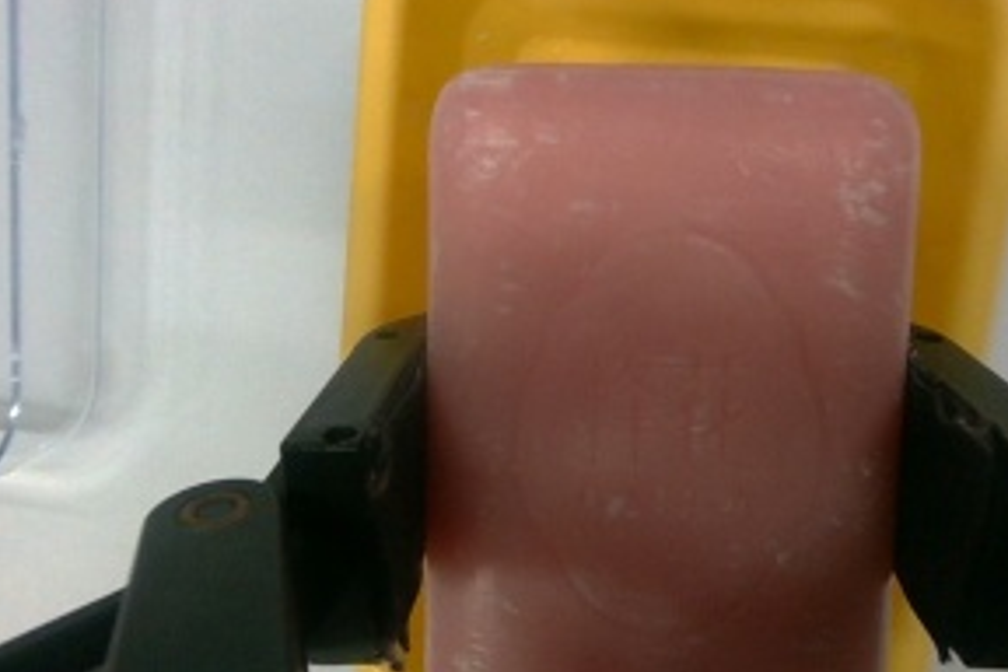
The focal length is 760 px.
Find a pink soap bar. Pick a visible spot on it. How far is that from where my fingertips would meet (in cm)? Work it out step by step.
Where the fingertips would meet: pixel (629, 383), depth ≈ 11.2 cm
Pink soap bar: pixel (670, 428), depth ≈ 8.1 cm
Ahead = object depth - fingertip depth = 8.1 - 11.2 = -3.1 cm
Right of the fingertips ≈ 0.2 cm
Down from the fingertips ≈ 0.3 cm
Straight-line distance = √(ahead² + right² + down²) = √((-3.1)² + 0.2² + 0.3²) = 3.1 cm
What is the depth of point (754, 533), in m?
0.081
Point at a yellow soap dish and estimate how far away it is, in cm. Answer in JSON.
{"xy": [988, 78], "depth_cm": 10.1}
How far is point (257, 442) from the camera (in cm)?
15.9
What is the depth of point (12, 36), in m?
0.152
